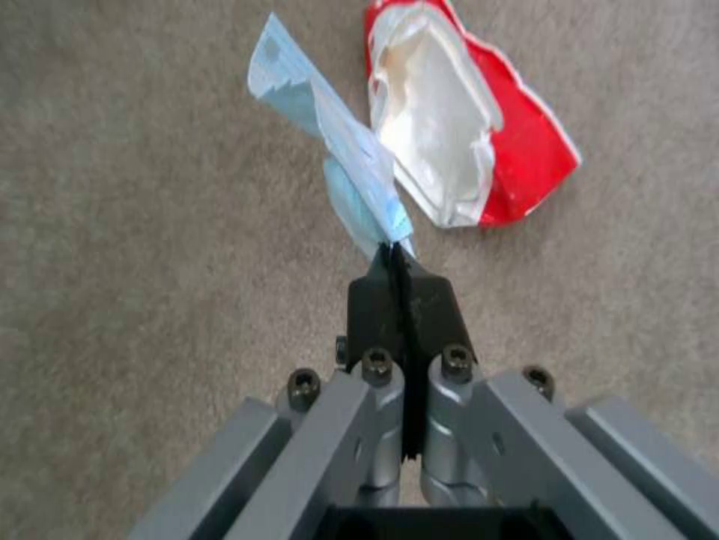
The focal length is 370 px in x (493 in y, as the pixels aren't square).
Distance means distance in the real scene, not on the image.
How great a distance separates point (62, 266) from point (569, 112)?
337 millimetres

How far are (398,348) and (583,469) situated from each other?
0.162ft

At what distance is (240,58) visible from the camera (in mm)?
247

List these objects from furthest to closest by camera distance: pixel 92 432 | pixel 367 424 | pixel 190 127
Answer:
pixel 190 127
pixel 92 432
pixel 367 424

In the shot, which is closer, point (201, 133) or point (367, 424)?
point (367, 424)

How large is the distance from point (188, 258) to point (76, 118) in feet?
0.325

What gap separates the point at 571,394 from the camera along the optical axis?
0.222 meters

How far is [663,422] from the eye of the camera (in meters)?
0.222

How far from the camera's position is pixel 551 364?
225mm

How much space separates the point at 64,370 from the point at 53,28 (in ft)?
0.549

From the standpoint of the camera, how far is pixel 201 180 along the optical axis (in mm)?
226

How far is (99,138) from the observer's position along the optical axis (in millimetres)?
224

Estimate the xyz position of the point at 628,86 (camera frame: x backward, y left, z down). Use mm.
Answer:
(-272, -200, -103)

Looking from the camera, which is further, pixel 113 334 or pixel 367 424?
pixel 113 334

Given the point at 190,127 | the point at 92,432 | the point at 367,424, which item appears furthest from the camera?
the point at 190,127

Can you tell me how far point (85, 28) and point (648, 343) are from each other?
0.397m

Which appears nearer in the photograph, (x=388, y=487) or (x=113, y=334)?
(x=388, y=487)

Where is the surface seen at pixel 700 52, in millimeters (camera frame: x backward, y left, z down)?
(-284, -263, -126)

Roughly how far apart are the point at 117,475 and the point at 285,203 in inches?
5.64

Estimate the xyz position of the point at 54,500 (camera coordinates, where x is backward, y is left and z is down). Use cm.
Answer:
(-18.4, 15.6, 8.8)

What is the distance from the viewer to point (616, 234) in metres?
0.250

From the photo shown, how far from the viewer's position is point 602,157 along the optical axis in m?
0.260

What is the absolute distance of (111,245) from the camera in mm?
211
